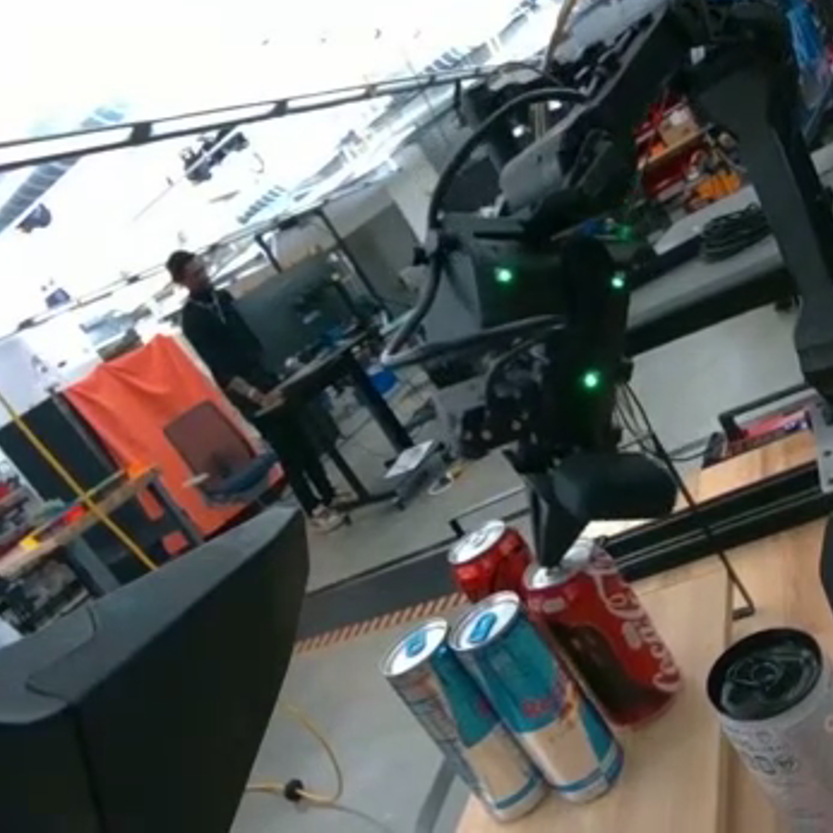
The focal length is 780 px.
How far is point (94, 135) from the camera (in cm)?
380.1
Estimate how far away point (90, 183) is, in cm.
470.0
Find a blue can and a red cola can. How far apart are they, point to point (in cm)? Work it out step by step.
Blue can: pixel (428, 678), depth ~ 49.0 cm
Red cola can: pixel (582, 603), depth ~ 51.2 cm
Offset across the image ~ 10.8 cm
Depth offset = 51.2 - 49.0 = 2.2 cm
Straight-line distance = sqrt(offset across the image**2 + depth offset**2) = sqrt(10.8**2 + 2.2**2) = 11.0 cm
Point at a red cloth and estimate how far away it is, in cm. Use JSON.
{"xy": [150, 387], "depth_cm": 473.9}
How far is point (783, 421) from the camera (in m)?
1.859
